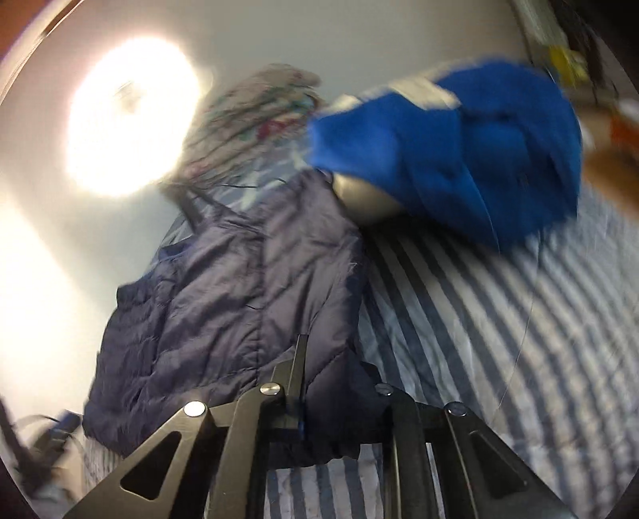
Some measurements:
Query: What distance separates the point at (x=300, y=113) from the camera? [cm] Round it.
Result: The point at (x=300, y=113) sits about 78 centimeters away.
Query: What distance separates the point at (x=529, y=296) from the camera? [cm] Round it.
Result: The point at (x=529, y=296) sits about 14 centimeters away.
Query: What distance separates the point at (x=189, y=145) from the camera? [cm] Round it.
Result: The point at (x=189, y=145) sits about 81 centimeters away.
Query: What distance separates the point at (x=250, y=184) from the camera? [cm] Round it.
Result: The point at (x=250, y=184) sits about 62 centimeters away.
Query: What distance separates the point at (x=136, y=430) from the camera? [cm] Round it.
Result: The point at (x=136, y=430) sits about 18 centimeters away.
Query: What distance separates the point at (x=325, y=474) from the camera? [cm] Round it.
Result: The point at (x=325, y=474) sits about 13 centimeters away.
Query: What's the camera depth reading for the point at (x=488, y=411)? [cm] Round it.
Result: Maybe 11 centimeters.
